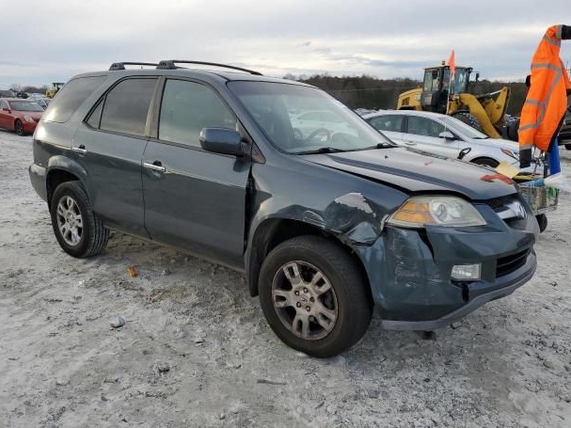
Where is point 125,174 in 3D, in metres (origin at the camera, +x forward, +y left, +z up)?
(3.87, 1.33, 0.33)

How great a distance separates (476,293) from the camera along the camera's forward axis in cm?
263

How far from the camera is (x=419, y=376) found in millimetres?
2888

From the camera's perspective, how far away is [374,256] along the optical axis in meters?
2.59

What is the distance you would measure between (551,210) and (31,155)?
11.9 m

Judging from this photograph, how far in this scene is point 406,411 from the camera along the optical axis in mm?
2560

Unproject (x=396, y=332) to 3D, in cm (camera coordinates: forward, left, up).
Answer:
(340, -80, -86)

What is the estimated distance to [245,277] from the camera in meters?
3.27

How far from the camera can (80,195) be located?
14.1ft

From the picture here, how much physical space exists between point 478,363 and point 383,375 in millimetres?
667

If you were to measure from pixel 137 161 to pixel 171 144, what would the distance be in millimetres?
361

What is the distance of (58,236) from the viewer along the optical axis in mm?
4664

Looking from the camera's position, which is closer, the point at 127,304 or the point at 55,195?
the point at 127,304

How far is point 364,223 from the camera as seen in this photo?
8.59ft

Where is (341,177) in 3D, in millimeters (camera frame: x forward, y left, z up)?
(2777, -335, 218)

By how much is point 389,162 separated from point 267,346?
1.49 metres

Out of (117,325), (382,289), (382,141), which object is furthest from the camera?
(382,141)

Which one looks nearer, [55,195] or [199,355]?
[199,355]

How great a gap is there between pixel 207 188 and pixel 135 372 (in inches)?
50.7

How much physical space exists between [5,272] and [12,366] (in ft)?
5.72

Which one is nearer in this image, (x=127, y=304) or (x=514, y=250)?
(x=514, y=250)

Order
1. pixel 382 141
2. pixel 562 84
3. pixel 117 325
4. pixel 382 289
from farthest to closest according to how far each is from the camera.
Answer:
pixel 562 84 > pixel 382 141 > pixel 117 325 > pixel 382 289

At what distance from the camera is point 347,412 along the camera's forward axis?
2.52 metres
